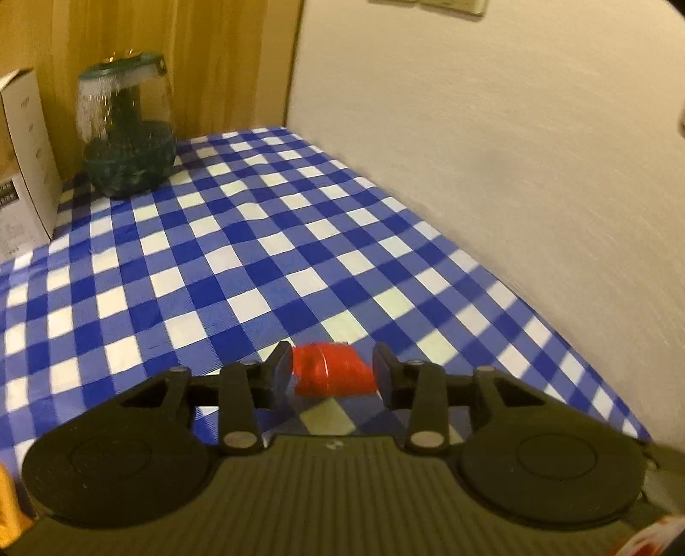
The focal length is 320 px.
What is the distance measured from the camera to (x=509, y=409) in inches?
2.58

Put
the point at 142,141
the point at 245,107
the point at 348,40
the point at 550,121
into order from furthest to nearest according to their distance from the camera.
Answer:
1. the point at 245,107
2. the point at 348,40
3. the point at 142,141
4. the point at 550,121

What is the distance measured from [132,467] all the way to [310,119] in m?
0.52

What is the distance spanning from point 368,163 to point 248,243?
0.712ft

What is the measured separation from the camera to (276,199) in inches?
14.03

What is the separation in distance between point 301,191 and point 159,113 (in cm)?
19.7

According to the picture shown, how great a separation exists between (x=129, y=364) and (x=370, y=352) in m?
0.18

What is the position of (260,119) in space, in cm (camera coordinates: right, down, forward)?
(-12.5, -25.8, 49.7)

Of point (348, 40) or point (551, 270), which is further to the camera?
point (348, 40)

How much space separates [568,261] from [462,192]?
139mm

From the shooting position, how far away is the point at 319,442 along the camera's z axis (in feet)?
0.20

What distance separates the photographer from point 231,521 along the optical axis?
38 mm

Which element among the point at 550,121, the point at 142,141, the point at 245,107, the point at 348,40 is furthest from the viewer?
the point at 245,107

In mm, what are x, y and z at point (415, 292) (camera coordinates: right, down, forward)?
(76, 20, 286)

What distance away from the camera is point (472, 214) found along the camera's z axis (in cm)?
32.6

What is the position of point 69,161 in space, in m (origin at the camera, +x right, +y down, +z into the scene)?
(-0.371, -0.153, 0.314)

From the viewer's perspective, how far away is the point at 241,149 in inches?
17.14

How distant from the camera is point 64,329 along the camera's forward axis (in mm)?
190

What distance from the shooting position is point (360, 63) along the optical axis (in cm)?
36.2

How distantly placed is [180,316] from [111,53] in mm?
362

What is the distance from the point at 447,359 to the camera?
238 millimetres

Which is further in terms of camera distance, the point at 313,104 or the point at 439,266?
the point at 313,104
